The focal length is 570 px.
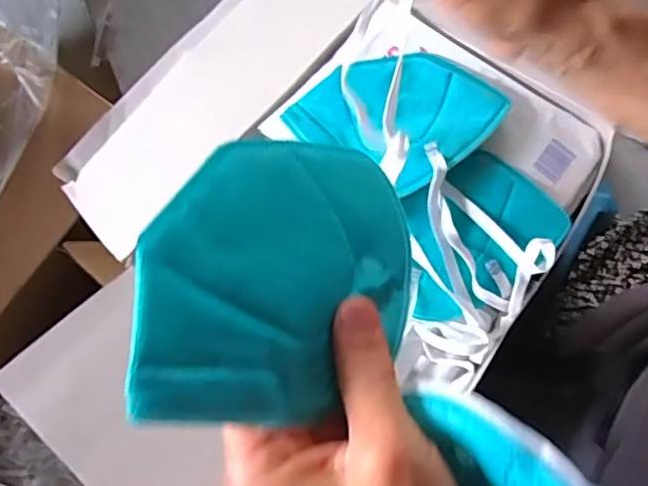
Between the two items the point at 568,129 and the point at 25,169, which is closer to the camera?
the point at 568,129

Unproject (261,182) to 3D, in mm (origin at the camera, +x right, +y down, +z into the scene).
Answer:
(-24, -24, 223)

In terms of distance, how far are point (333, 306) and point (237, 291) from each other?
0.037m

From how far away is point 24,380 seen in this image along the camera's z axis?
0.328 meters

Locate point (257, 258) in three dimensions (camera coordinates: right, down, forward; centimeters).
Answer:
(-2.4, 0.6, 21.2)

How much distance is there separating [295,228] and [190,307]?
0.051m

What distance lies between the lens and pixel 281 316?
0.685 feet

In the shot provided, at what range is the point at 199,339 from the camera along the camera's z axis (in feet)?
0.639

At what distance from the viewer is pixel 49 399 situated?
12.79 inches

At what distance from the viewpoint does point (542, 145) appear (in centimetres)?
35.6

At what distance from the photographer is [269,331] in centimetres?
20.5

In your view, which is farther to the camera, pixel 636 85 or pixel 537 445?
pixel 636 85

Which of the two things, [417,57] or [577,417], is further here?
[417,57]

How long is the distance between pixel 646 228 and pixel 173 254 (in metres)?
0.465

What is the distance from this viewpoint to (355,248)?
230 millimetres

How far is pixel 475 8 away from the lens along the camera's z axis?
26.2 cm

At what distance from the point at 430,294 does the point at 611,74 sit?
0.152 m

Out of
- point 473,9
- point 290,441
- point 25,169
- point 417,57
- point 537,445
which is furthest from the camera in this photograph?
point 25,169

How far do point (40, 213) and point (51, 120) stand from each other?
0.091 metres

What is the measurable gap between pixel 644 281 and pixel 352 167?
304 millimetres

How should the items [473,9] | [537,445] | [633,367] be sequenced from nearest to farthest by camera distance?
[537,445] → [473,9] → [633,367]

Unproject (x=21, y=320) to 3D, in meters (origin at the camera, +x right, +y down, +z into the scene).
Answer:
(-0.415, 0.107, 0.807)

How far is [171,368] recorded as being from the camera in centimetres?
18.8
